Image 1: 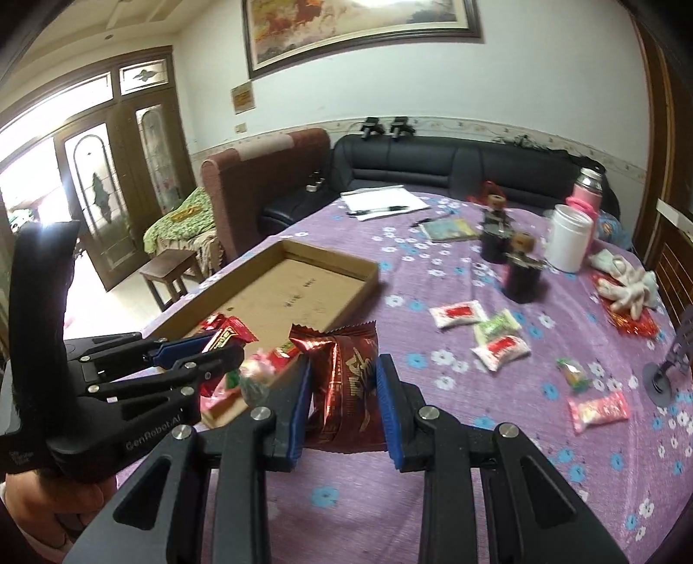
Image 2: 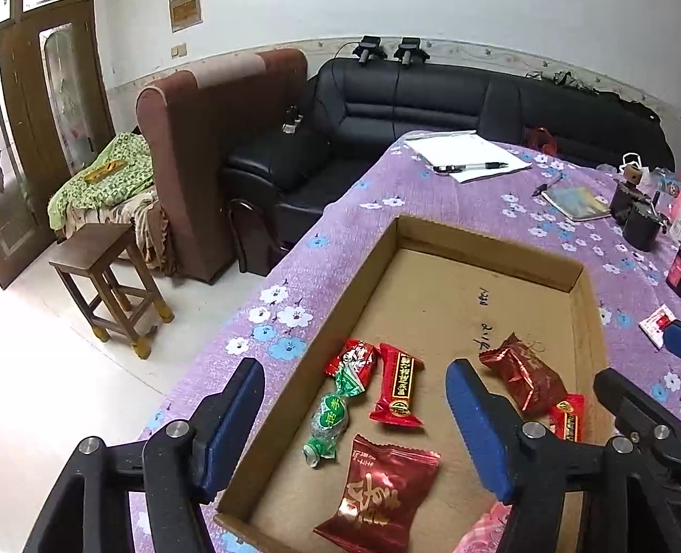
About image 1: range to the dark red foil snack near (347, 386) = 0.105 m
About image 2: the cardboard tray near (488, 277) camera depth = 0.299 m
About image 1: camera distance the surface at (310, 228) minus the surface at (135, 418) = 0.499 m
